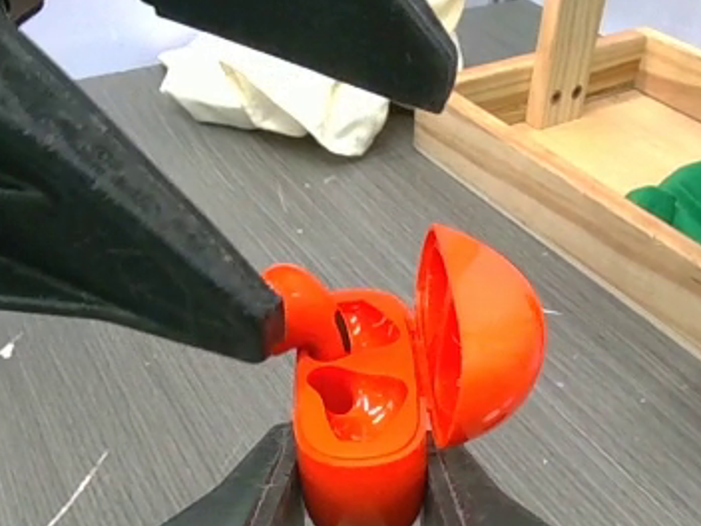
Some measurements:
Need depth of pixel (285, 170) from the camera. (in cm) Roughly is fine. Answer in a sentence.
In camera coordinates, pixel (285, 170) has a depth of 57 cm.
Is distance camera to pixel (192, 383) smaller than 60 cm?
Yes.
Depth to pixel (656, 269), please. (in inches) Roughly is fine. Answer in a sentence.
Pixel (656, 269) lies at roughly 17 in from the camera.
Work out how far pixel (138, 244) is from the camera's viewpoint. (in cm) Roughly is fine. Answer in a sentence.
From the lens, pixel (138, 244) is about 11 cm away.
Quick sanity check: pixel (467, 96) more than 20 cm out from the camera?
Yes.
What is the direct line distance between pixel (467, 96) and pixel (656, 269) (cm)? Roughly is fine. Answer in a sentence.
Pixel (656, 269) lies at a distance from pixel (467, 96) of about 21 cm.
